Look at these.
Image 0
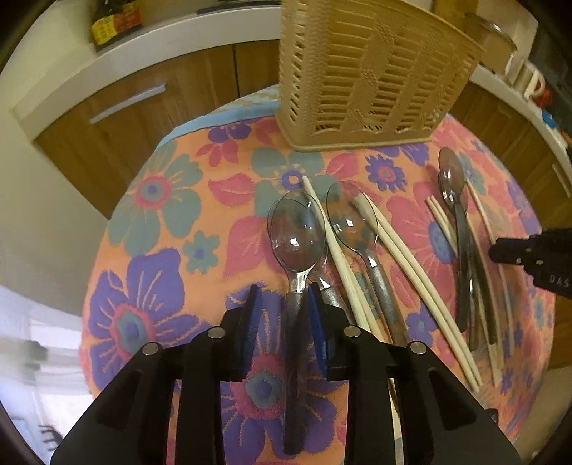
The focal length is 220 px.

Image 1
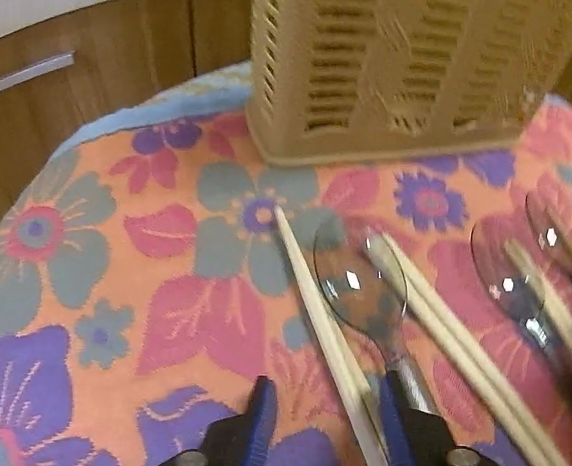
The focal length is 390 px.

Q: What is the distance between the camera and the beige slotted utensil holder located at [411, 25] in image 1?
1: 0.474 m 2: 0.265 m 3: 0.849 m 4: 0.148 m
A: 4
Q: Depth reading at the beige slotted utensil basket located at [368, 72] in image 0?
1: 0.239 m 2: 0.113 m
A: 2
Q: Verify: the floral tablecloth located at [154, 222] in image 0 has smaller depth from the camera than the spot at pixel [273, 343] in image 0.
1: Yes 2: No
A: 2
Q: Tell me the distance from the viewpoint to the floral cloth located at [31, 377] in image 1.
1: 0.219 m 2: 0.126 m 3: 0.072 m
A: 2
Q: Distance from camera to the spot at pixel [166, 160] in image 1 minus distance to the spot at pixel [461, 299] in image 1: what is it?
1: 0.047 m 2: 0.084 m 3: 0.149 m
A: 1
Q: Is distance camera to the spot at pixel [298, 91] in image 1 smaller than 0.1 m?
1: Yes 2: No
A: 2
